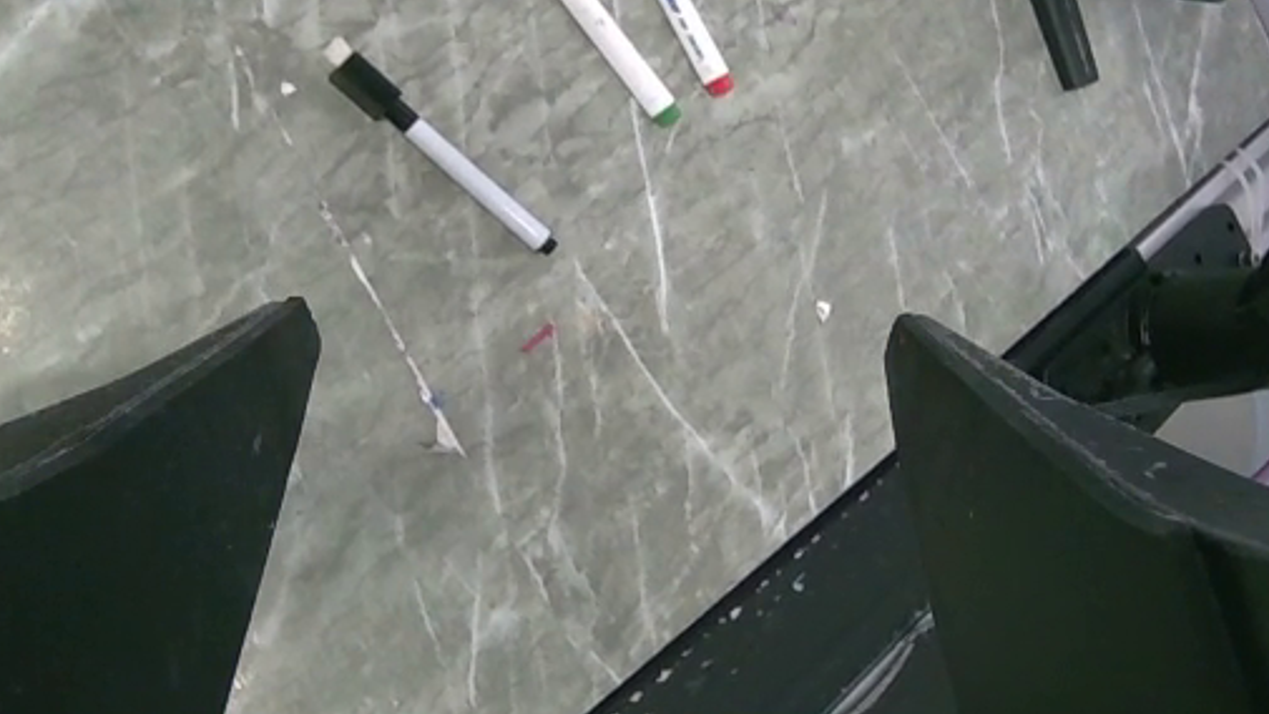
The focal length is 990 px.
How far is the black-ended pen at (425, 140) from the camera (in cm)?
36.8
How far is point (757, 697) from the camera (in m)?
0.39
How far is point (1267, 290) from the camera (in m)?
0.44
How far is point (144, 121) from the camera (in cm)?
33.1
